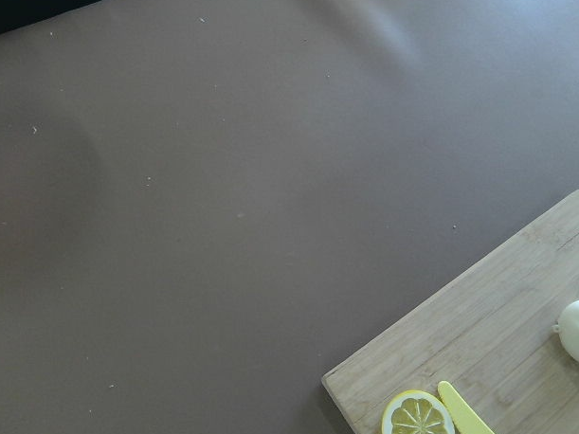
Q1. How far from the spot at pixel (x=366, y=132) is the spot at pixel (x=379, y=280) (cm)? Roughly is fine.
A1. 16 cm

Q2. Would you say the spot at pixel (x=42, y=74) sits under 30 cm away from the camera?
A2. no

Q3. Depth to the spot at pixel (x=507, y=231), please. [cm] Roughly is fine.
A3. 44 cm

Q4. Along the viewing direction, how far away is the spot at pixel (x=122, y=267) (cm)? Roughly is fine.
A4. 38 cm

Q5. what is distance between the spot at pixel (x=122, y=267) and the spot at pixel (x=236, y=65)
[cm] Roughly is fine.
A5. 25 cm

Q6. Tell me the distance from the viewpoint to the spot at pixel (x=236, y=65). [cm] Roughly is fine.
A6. 48 cm

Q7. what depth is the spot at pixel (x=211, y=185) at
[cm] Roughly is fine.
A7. 42 cm

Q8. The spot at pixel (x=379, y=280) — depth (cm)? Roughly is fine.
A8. 40 cm

